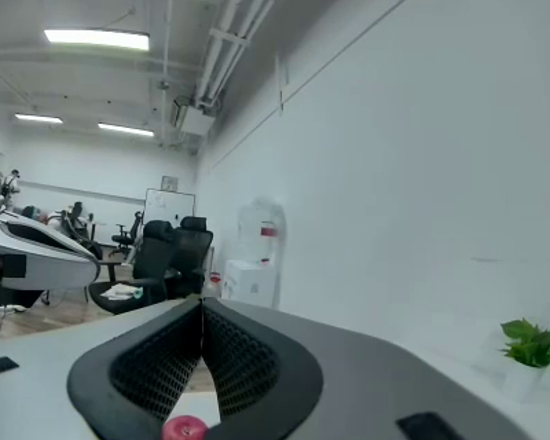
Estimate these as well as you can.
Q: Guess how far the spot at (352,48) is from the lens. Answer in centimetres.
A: 97
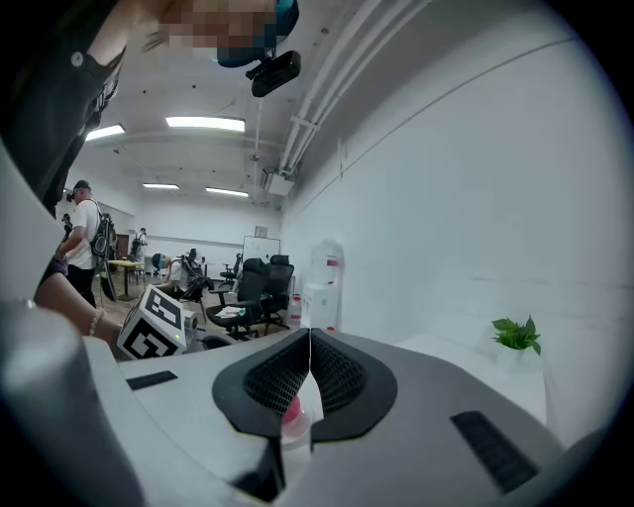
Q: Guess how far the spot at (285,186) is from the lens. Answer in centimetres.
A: 320
